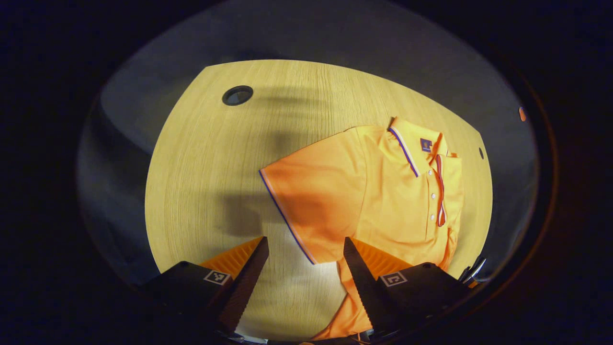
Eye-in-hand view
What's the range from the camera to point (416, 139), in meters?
0.242

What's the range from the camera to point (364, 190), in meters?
0.204

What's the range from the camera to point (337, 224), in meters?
0.186

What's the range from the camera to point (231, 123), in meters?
0.206

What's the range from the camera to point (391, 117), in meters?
0.250

